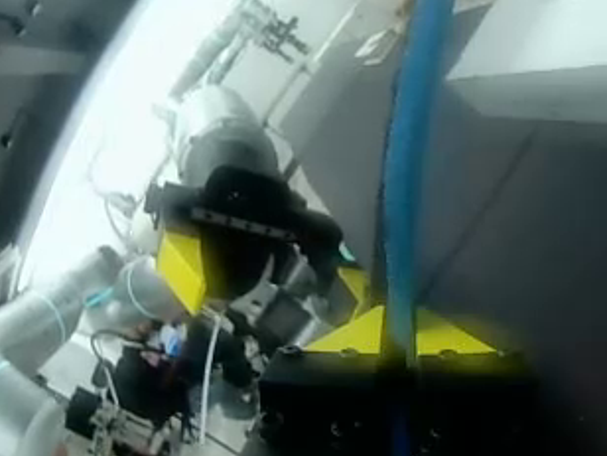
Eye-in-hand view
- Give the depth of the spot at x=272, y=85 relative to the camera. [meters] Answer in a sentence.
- The spot at x=272, y=85 appears at a camera distance of 4.270 meters.
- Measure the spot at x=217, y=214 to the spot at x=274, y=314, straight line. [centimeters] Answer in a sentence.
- The direct distance between the spot at x=217, y=214 and the spot at x=274, y=314 works out to 178.3 centimeters.
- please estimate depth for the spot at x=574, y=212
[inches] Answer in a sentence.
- Seen from the camera, the spot at x=574, y=212 lies at a depth of 15.6 inches.
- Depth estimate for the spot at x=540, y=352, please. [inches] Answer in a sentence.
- Seen from the camera, the spot at x=540, y=352 lies at a depth of 14.3 inches.
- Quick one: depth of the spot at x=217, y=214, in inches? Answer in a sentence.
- Seen from the camera, the spot at x=217, y=214 lies at a depth of 11.0 inches.
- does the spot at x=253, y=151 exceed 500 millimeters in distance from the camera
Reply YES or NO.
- NO
